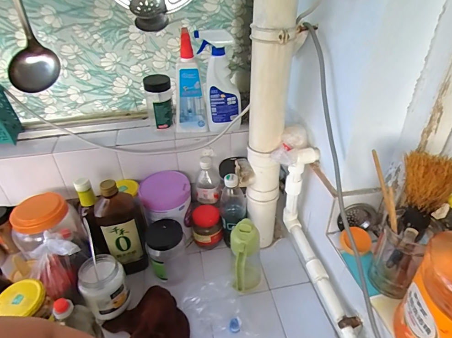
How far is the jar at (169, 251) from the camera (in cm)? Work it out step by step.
Edges: (162, 218), (172, 283)
Physical size across the view ~ 16.4 cm
Size in the image = sqrt((172 - 162)**2 + (283 - 218)**2) = 66 px
Focal length ~ 310 px
Distance from the camera = focal length * physical size / size in the image = 310 * 16.4 / 66 = 77.0 cm
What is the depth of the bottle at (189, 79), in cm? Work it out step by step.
Edges: (185, 27), (185, 132)
Physical size across the view ~ 26.0 cm
Size in the image = 132 - 27 = 105 px
Distance from the camera = focal length * physical size / size in the image = 310 * 26.0 / 105 = 76.8 cm
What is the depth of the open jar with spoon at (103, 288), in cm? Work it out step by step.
Edges: (102, 254), (102, 322)
Physical size across the view ~ 15.0 cm
Size in the image = 322 - 254 = 68 px
Distance from the camera = focal length * physical size / size in the image = 310 * 15.0 / 68 = 68.4 cm
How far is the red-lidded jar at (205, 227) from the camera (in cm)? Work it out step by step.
Edges: (207, 204), (207, 249)
Physical size across the view ~ 12.0 cm
Size in the image = 249 - 204 = 45 px
Distance from the camera = focal length * physical size / size in the image = 310 * 12.0 / 45 = 82.7 cm
